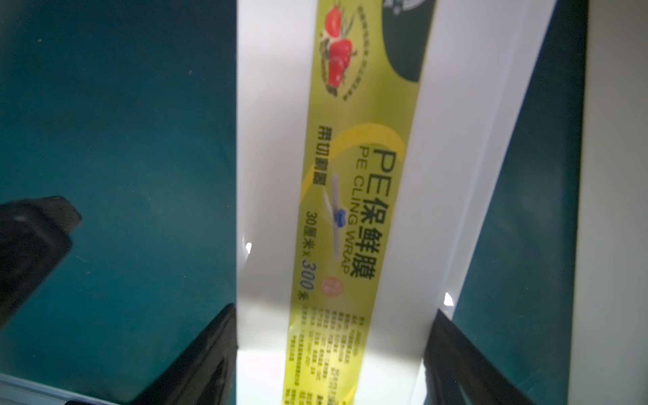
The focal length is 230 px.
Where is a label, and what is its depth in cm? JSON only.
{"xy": [370, 34], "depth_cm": 5.9}
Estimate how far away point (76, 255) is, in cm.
20.0
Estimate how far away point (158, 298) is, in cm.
20.5
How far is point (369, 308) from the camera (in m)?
0.080
